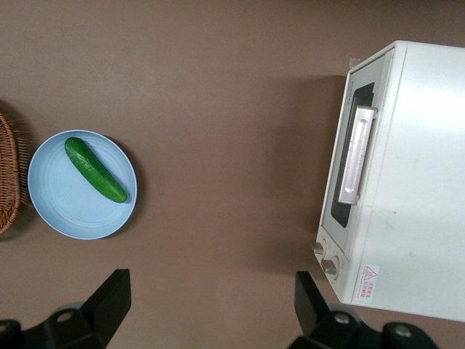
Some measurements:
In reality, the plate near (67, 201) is 0.223 metres wide.
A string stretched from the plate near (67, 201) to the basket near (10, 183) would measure 0.115 metres.
